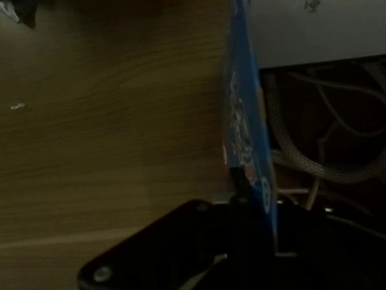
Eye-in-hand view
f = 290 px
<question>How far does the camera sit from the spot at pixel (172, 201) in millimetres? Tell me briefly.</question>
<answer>About 351 millimetres.</answer>
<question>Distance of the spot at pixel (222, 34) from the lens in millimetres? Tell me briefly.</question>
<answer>Looks like 315 millimetres.</answer>
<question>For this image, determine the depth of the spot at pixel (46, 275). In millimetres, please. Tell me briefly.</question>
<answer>About 386 millimetres from the camera.</answer>
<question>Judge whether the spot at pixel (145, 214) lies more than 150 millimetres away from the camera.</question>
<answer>yes</answer>
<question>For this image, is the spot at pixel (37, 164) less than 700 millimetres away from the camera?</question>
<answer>yes</answer>
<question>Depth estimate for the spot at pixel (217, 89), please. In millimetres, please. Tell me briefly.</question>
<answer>Its depth is about 325 millimetres.</answer>
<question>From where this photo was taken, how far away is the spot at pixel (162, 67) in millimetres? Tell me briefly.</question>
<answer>Close to 326 millimetres.</answer>
